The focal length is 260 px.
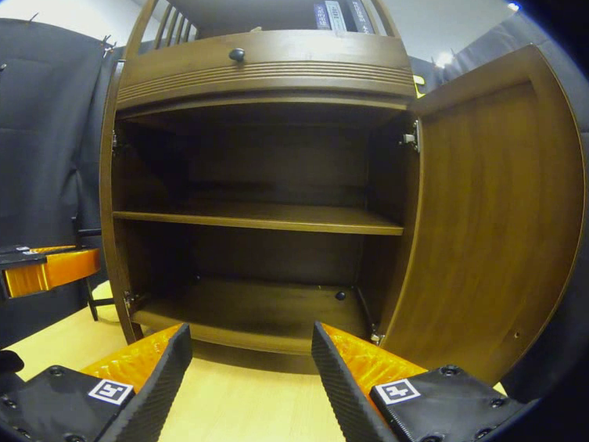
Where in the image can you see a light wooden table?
(251, 420)

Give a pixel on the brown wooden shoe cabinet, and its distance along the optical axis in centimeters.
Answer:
(259, 72), 31.8 centimeters

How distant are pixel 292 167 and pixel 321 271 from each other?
352 millimetres

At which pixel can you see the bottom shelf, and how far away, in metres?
(251,310), 0.554 metres

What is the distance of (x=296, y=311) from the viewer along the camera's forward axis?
0.57 meters

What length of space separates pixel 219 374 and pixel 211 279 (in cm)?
35.5

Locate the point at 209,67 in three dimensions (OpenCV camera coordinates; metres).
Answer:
(-0.126, -0.286, 0.318)

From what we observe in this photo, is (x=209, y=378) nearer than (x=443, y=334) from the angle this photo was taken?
No

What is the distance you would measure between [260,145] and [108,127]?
40.9 cm

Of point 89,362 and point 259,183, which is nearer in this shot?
point 89,362

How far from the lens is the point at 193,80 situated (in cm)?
32.3

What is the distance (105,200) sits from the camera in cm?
37.0

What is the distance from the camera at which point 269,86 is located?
0.32 m

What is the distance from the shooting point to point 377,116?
414mm

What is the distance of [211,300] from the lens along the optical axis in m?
0.58

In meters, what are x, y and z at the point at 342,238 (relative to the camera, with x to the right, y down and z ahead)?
(0.141, 0.058, 0.710)

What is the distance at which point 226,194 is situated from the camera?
68.9 cm

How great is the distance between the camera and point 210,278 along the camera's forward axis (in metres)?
0.73

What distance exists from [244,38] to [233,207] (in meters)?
0.39

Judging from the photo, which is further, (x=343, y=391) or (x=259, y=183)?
(x=259, y=183)
